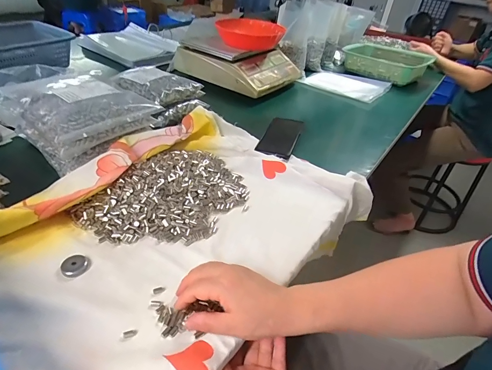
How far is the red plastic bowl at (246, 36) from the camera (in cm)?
92.6
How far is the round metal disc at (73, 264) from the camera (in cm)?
38.1
